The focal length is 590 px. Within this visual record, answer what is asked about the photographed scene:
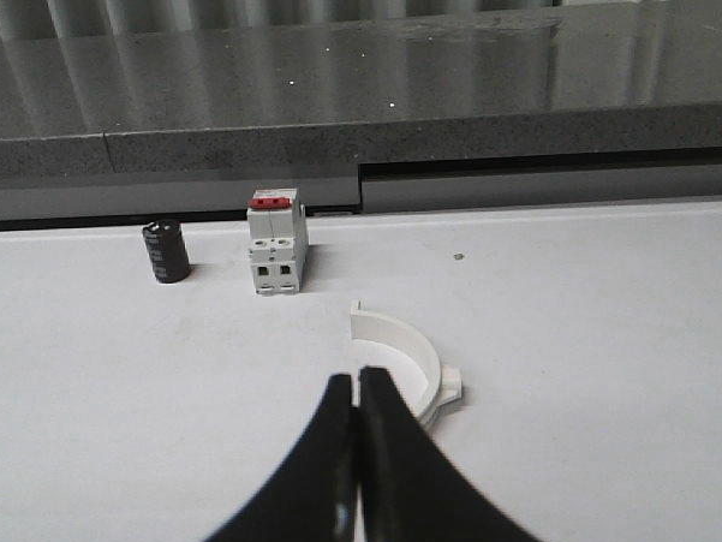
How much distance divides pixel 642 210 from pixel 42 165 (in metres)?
0.557

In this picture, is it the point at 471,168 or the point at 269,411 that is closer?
the point at 269,411

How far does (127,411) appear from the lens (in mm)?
367

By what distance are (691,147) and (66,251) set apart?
22.43 inches

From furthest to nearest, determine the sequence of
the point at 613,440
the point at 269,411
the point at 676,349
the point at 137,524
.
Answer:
the point at 676,349 > the point at 269,411 > the point at 613,440 > the point at 137,524

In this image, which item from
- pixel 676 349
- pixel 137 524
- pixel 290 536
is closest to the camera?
pixel 290 536

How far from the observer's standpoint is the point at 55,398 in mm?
381

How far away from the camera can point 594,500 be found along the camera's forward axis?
0.967ft

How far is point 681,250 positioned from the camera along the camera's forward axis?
0.487 meters

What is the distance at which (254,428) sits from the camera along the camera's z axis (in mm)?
349

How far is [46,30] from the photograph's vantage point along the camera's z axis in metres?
1.129

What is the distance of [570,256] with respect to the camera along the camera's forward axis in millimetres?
490

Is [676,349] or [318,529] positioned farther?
[676,349]

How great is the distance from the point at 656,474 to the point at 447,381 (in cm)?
11.4

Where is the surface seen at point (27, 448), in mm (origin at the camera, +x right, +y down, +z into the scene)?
(-193, 103, 346)

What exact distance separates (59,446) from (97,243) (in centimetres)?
25.9

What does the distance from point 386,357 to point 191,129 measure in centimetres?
28.7

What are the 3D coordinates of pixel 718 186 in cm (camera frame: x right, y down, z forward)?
(33.5, -7.9, 56.2)

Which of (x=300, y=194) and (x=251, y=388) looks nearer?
(x=251, y=388)

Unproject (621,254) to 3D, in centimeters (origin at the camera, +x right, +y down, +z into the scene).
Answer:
(21.2, -1.4, 48.7)

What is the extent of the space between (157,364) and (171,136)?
0.229 meters

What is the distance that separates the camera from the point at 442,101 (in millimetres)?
558

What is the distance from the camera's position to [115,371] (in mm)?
399
